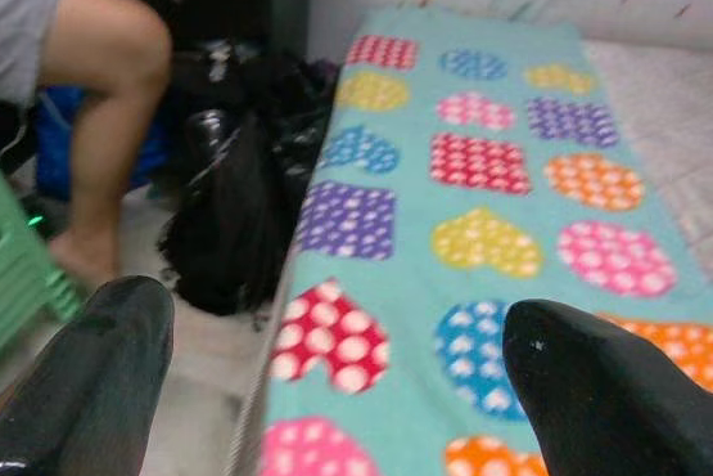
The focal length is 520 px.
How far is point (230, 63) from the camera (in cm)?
97.1
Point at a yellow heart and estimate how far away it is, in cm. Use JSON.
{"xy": [474, 239], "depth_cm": 61.3}
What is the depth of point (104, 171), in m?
0.85
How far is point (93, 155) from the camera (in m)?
0.83
